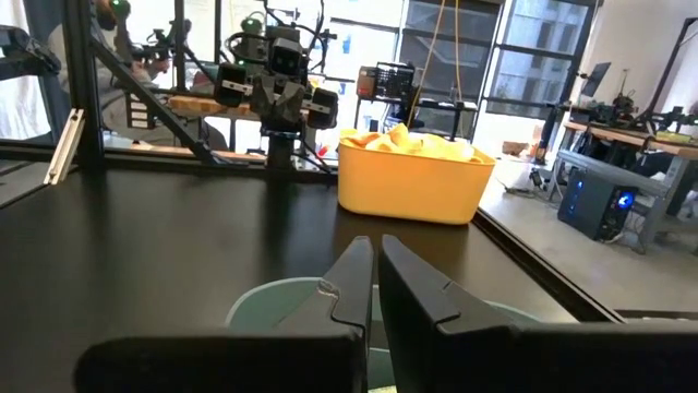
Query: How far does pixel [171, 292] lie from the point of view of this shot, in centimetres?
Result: 36.3 cm
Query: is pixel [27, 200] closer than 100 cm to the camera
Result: yes
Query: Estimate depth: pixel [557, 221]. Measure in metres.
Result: 3.303 m
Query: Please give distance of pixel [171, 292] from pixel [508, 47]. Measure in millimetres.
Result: 4699 mm
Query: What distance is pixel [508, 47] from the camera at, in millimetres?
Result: 4148 mm
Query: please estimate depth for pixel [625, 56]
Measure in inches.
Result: 143.7 in
